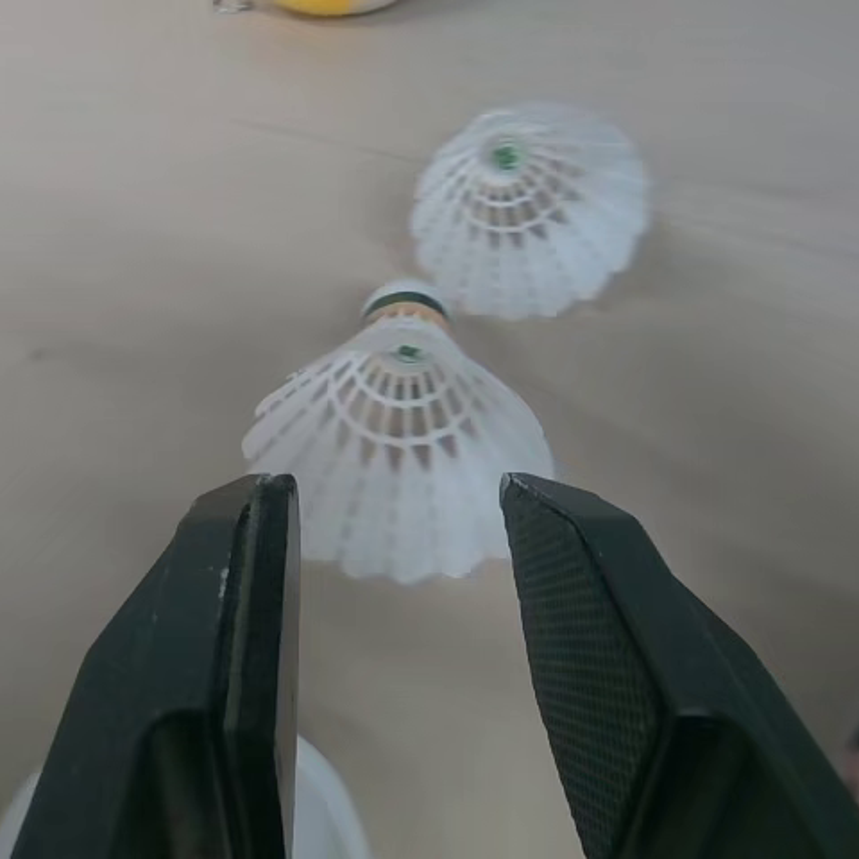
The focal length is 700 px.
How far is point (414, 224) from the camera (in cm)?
23.9
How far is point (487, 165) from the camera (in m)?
0.228
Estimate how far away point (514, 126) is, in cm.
23.0
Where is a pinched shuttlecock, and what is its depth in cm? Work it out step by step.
Position in the image: (532, 210)
Endpoints: (414, 211), (646, 211)
Apparent size = 646 - 414 = 232 px
Actual size ≈ 7.4 cm
Distance from the camera = focal length * actual size / apparent size = 700 * 7.4 / 232 = 22.3 cm
